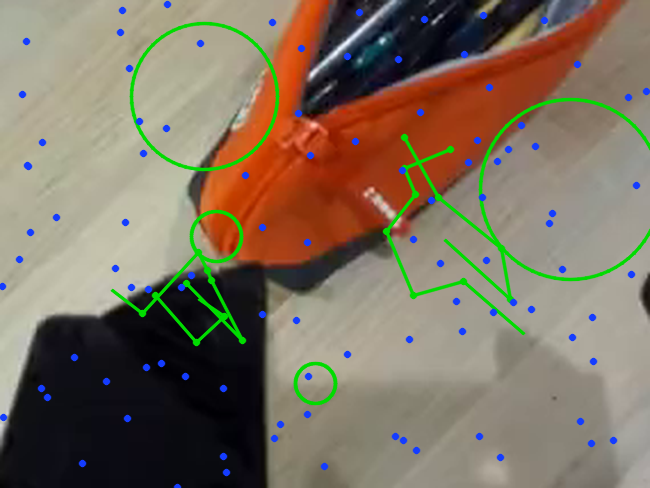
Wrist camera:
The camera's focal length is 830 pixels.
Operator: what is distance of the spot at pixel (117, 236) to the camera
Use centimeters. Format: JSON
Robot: {"result_cm": 39}
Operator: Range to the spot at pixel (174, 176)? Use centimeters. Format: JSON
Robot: {"result_cm": 40}
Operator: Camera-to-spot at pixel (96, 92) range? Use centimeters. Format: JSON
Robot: {"result_cm": 41}
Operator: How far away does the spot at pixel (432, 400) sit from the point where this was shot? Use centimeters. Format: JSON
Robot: {"result_cm": 38}
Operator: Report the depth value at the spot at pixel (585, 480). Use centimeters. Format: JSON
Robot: {"result_cm": 37}
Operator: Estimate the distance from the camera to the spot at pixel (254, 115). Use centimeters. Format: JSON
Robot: {"result_cm": 33}
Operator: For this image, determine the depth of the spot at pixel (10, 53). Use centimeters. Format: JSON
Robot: {"result_cm": 41}
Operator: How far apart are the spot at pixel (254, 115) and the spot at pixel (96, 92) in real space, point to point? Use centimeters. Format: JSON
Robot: {"result_cm": 12}
